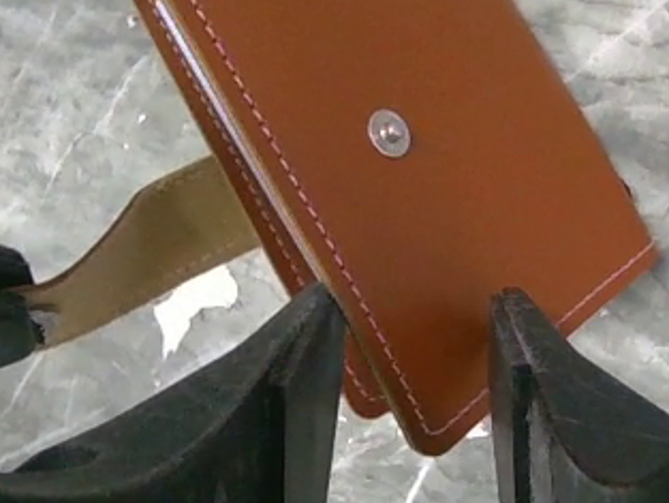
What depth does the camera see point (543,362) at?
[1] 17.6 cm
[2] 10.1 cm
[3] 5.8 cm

[2] 10.1 cm

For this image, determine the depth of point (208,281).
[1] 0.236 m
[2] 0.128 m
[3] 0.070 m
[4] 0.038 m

[1] 0.236 m

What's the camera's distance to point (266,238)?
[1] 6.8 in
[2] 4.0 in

[1] 6.8 in

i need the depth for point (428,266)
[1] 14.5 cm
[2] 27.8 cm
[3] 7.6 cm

[1] 14.5 cm

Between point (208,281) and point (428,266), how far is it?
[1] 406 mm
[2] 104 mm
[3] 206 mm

[2] 104 mm

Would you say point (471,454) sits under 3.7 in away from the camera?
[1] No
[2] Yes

[1] No

